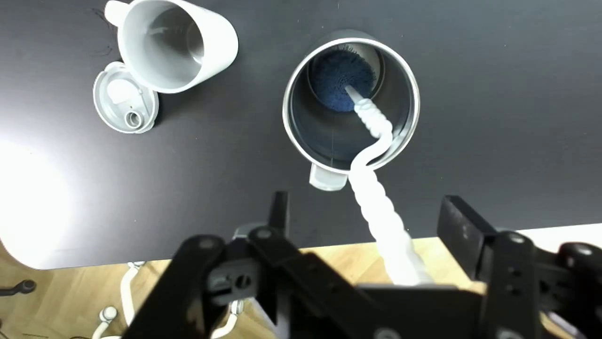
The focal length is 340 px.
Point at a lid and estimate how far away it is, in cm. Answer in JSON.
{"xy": [123, 106], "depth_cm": 45.9}
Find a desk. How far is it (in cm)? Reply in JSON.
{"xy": [508, 132], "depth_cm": 43.6}
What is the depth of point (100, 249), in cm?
57.2
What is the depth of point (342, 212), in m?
0.502
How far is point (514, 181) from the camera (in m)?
0.459
